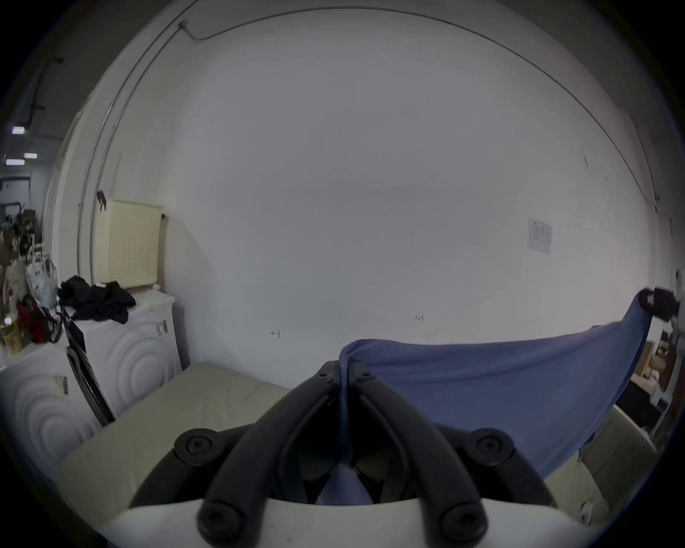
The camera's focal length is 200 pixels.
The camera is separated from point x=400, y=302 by 857 mm.
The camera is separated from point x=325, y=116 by 771 mm.
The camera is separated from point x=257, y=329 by 933 mm.
